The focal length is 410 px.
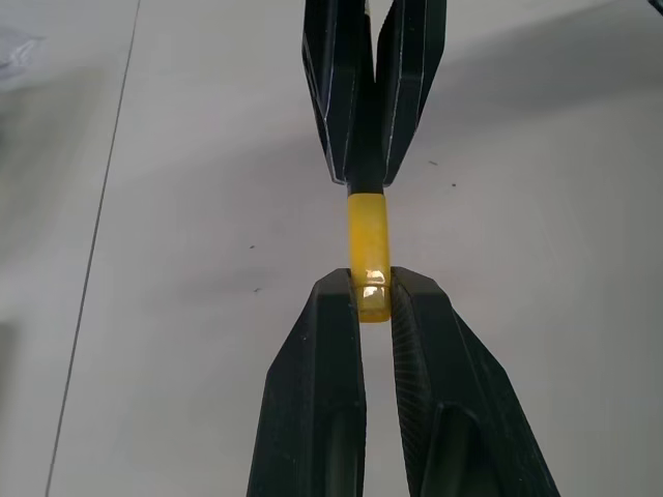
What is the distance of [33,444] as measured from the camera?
7.67 inches

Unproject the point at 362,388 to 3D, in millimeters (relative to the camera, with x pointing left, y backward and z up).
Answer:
(-5, -62, -21)

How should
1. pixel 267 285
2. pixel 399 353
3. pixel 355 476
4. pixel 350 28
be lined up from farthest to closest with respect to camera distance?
pixel 267 285, pixel 350 28, pixel 399 353, pixel 355 476

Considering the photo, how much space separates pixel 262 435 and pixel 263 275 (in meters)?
0.160

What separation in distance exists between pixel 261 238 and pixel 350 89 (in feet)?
0.438

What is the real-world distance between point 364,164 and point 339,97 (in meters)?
0.019

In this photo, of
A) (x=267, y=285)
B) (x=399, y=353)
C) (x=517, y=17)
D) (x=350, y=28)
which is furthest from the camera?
(x=517, y=17)

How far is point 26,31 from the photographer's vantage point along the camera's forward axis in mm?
392

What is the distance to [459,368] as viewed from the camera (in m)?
0.065

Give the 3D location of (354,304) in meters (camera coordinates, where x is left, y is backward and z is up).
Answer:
(-0.004, -0.079, -0.011)

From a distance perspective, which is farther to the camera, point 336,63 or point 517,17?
point 517,17

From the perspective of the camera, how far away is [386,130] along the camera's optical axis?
0.112 m

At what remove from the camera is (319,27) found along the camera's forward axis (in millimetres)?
108

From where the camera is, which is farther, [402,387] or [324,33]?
[324,33]

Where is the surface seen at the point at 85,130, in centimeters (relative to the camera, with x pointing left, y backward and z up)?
(18.7, -30.7, 9.0)

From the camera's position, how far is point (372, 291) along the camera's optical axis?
0.100 m

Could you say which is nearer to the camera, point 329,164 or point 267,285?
point 329,164

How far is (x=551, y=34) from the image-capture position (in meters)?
0.274

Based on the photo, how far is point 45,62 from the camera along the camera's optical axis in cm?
36.1

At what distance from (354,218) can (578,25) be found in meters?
0.273

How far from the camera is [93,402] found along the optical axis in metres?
0.201

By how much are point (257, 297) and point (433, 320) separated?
0.150 metres
